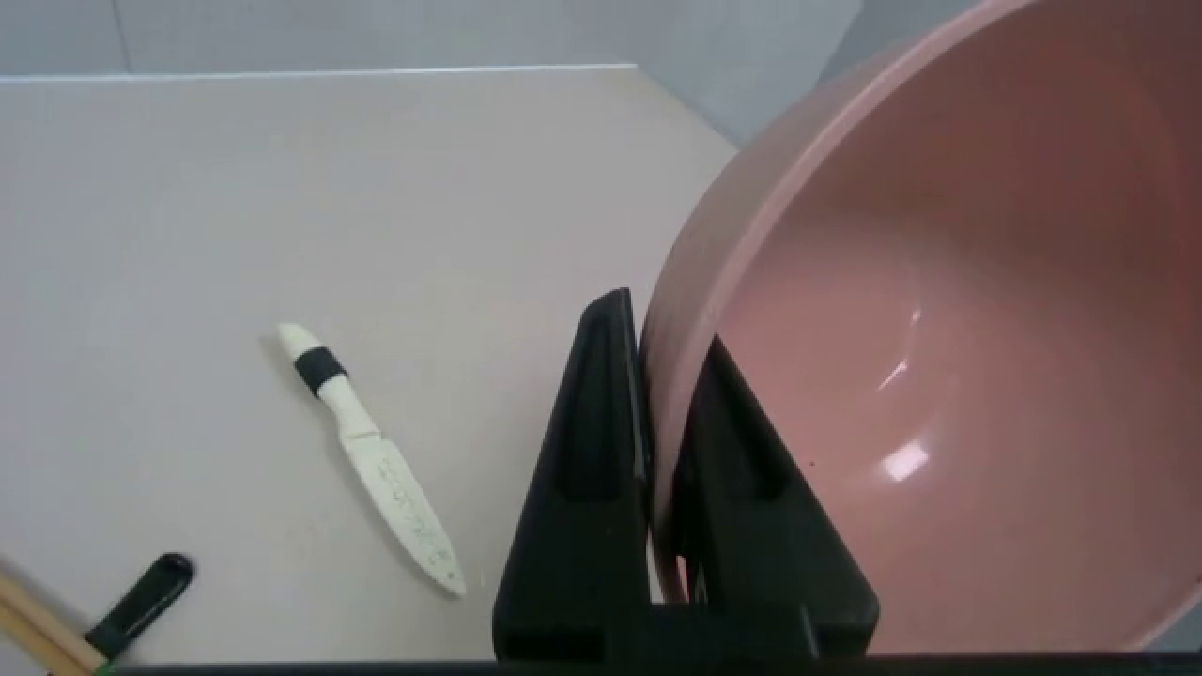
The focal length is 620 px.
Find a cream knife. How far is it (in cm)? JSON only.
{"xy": [370, 460], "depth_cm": 32.5}
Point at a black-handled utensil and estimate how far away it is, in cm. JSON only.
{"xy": [141, 601], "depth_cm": 25.2}
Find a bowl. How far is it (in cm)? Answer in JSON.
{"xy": [940, 338], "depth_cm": 16.2}
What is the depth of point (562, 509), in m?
0.073
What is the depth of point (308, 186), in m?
0.443
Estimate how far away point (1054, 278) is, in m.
0.155
